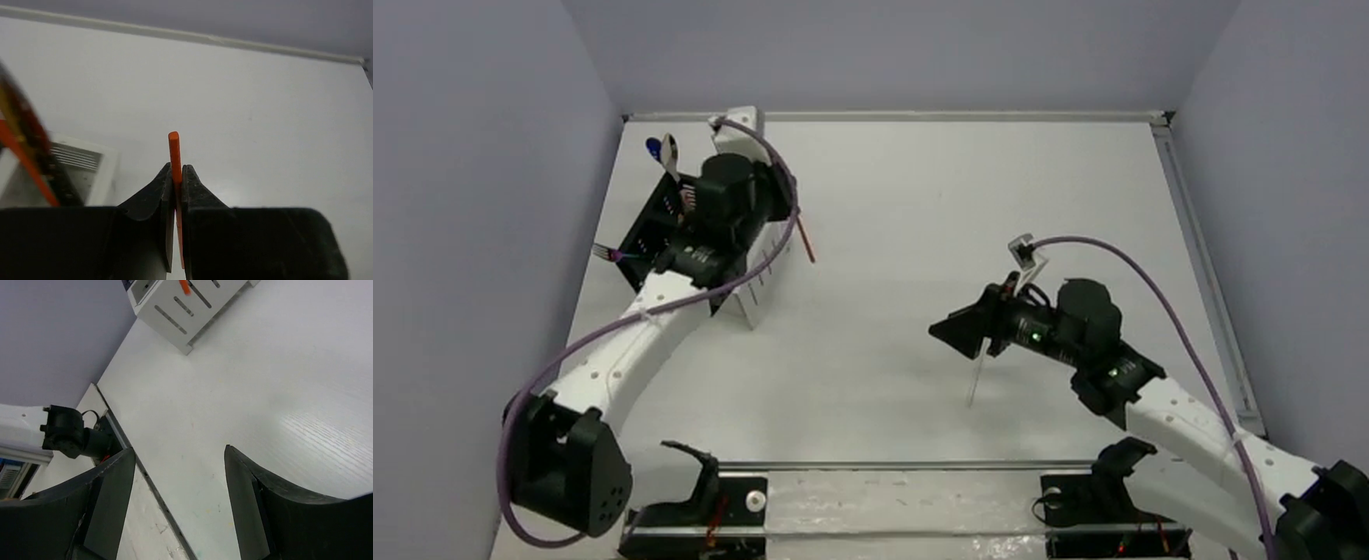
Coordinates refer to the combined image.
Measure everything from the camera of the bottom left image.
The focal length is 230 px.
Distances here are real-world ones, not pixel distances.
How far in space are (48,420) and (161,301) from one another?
11.45 inches

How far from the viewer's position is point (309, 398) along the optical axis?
0.898ft

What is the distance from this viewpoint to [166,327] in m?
0.397

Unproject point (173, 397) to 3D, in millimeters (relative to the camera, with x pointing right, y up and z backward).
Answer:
(-27, 46, -442)

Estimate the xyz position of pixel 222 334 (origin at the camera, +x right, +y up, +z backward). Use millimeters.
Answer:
(62, 156, -409)

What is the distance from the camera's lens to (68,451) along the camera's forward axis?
45.4 centimetres

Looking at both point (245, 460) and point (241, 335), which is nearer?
point (245, 460)

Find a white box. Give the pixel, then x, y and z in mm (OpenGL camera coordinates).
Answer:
(175,309), at (-21, 186, -379)

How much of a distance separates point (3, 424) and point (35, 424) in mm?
46

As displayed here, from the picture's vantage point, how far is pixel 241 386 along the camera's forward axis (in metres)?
0.346

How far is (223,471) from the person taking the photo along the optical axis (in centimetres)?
32.0

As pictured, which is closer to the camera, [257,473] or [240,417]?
[257,473]

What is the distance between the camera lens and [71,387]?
2.358 feet

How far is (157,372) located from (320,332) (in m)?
0.321

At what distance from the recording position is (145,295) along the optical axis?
1.183ft

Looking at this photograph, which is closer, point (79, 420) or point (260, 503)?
point (260, 503)

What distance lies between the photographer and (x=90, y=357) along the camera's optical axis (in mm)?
700

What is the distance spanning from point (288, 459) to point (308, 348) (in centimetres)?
14.5
